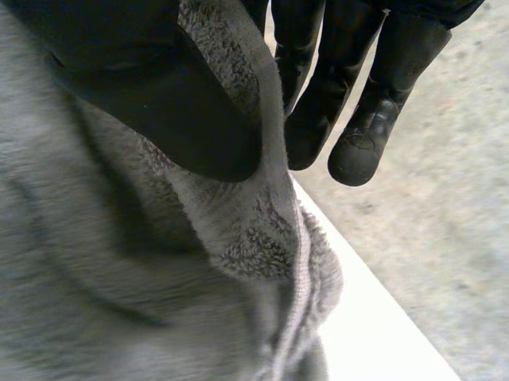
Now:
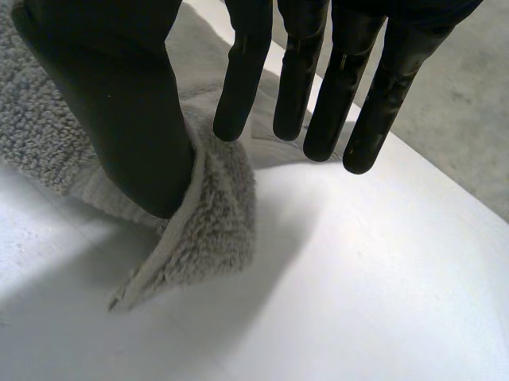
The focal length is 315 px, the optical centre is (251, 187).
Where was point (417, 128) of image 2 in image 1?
[420, 306]
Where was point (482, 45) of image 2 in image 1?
[489, 249]
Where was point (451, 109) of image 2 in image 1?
[456, 297]
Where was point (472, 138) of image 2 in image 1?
[473, 331]
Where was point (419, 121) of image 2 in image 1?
[424, 299]
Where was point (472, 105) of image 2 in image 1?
[476, 299]
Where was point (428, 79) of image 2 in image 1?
[437, 263]
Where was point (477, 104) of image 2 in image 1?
[481, 300]
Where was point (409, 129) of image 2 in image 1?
[413, 304]
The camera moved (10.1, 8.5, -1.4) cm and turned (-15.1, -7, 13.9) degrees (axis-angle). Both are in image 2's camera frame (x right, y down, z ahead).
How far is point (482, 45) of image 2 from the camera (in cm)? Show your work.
In image 1: (489, 249)
Lens distortion: small
Corrected for the turn = (489, 249) rotated by (15.1, 7, -13.9) degrees = (557, 97)
Parallax in x = 557 − 482 = 75 px
Pixels from centre = 557 − 251 = 306 px
Depth = (focal length × move right − pixels from centre × move ahead) / parallax = (315 × 10.1 − 306 × (-1.4)) / 75 = (3181.5 − (-428.4)) / 75 = 3609.9 / 75 = 48.1 cm
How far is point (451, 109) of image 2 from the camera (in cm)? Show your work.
In image 1: (456, 297)
Lens distortion: small
Corrected for the turn = (456, 297) rotated by (15.1, 7, -13.9) degrees = (519, 157)
Parallax in x = 519 − 451 = 68 px
Pixels from centre = 519 − 251 = 268 px
Depth = (focal length × move right − pixels from centre × move ahead) / parallax = (315 × 10.1 − 268 × (-1.4)) / 68 = (3181.5 − (-375.2)) / 68 = 3556.7 / 68 = 52.3 cm
